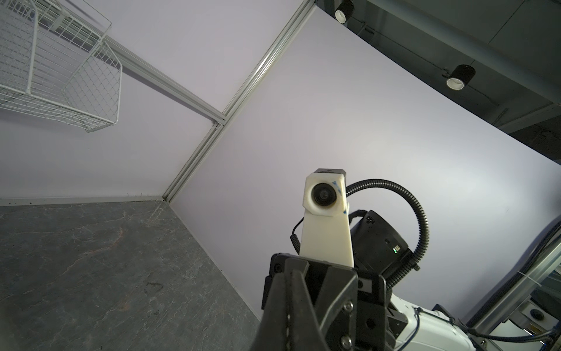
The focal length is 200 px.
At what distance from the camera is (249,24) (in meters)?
0.632

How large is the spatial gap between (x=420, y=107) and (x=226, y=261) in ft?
2.816

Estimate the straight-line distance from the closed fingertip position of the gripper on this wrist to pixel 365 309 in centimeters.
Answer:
10.3

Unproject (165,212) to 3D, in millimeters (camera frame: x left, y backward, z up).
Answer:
(447, -740, -139)

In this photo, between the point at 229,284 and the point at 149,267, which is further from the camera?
the point at 229,284

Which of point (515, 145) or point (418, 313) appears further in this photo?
point (515, 145)

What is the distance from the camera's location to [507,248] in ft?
1.856

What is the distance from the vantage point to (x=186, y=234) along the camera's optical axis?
72.9cm

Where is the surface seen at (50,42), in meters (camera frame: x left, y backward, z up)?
(0.412, -0.347, 0.214)

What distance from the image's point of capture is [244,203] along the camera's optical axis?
769mm

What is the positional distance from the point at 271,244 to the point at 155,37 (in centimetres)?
65.6

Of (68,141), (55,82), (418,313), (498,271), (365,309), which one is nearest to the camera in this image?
(365,309)

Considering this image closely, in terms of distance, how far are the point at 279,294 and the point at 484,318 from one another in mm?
795

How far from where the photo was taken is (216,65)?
634 mm

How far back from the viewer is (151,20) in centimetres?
43.0

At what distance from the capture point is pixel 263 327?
0.063m

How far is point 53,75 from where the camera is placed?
374 mm

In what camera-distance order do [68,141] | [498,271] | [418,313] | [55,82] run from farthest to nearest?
[498,271] → [68,141] → [55,82] → [418,313]

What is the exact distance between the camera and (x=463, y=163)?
0.612 metres

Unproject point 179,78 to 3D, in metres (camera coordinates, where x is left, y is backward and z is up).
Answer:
(0.299, -0.562, 0.252)

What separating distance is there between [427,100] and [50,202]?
110.1 centimetres

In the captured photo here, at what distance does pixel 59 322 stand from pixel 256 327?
464mm

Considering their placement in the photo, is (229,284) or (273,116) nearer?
(229,284)

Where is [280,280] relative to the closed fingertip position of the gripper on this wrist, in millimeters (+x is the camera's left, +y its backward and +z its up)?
(1, 9, 8)

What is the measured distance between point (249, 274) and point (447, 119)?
840mm

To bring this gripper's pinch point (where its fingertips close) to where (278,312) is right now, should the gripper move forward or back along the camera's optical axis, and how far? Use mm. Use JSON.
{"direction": "back", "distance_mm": 26}

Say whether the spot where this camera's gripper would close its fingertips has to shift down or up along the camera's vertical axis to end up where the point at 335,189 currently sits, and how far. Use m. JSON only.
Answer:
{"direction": "up", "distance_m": 0.037}
